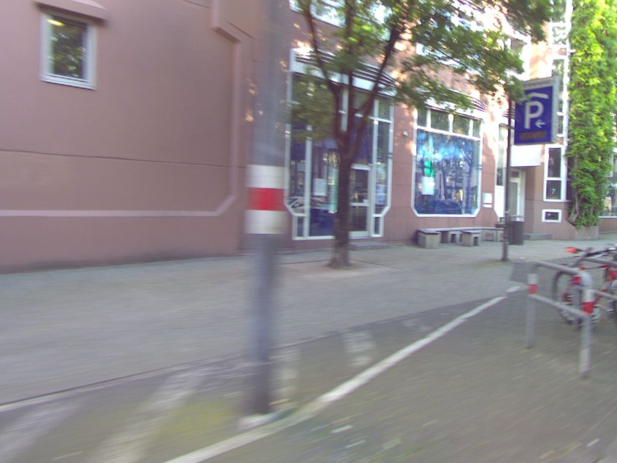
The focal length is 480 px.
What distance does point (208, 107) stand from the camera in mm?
11243

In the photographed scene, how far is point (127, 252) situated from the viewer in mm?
10297

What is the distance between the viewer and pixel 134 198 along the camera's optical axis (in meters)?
10.4

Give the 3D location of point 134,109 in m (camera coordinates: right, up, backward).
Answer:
(-3.59, 2.45, -10.28)

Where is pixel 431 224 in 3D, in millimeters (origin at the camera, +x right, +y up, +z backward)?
(4214, 228, -16142)

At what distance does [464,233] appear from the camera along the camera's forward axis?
51.0ft

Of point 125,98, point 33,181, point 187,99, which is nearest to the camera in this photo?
point 33,181

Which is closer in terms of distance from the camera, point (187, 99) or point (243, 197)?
point (187, 99)

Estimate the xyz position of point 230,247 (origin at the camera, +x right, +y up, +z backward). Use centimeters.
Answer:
(-182, -36, -1170)

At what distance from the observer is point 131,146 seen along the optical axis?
10274mm

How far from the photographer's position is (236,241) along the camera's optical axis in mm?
11787

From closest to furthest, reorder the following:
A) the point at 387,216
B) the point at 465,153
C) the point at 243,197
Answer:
the point at 243,197
the point at 387,216
the point at 465,153

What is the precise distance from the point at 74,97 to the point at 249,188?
4.10 m

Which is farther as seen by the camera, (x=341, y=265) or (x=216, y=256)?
(x=216, y=256)

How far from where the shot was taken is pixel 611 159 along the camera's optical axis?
22.1 metres

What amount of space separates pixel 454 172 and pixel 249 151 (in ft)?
27.6

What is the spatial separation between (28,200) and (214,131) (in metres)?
3.96

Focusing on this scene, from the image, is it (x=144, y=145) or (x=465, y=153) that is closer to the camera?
(x=144, y=145)

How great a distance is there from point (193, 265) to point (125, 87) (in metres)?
3.80

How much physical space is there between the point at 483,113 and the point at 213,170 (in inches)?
431

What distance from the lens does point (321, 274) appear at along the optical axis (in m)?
9.20

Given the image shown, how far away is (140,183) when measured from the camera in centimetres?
1046

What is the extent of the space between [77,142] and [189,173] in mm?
2299
